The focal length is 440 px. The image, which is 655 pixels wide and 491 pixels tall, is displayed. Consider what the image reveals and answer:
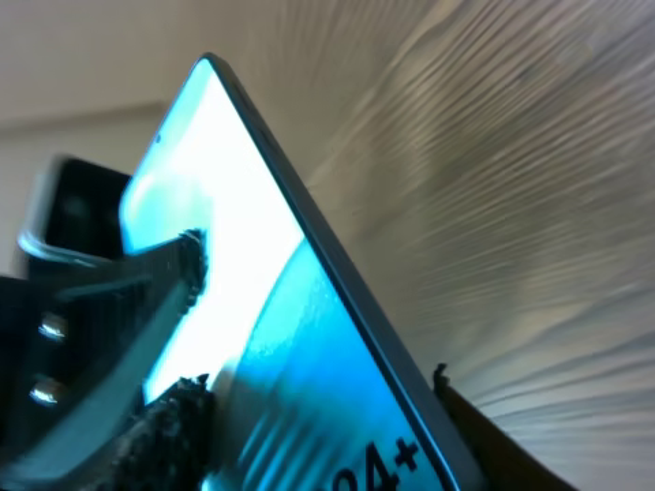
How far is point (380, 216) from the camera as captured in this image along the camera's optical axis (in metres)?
0.330

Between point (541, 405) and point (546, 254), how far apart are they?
0.307 feet

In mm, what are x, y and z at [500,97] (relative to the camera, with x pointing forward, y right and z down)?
(209, 82, -70)

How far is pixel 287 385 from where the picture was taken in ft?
0.271

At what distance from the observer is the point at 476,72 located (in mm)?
216

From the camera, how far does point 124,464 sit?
6.1cm

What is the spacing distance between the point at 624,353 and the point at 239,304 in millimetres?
183

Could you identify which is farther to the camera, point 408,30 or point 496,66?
point 408,30

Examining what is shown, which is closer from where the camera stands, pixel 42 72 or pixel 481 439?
pixel 481 439

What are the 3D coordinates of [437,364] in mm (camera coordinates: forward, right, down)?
(325, 81, 87)

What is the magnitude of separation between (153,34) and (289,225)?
0.725 m

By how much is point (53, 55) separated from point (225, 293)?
0.721 meters

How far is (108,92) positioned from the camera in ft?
2.521

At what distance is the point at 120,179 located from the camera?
0.200 m

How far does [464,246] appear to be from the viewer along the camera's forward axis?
0.858ft

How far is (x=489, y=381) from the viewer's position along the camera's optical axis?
28.0 cm

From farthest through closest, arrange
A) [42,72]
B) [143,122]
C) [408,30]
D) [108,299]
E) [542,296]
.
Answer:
[143,122] > [42,72] > [408,30] > [542,296] > [108,299]

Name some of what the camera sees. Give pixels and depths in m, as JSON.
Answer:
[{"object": "phone", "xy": [304, 328], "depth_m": 0.081}]
